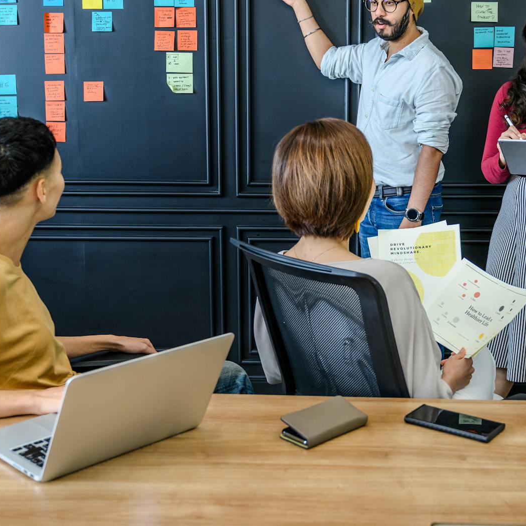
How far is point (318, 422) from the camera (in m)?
1.118
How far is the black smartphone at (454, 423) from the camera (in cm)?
113.7
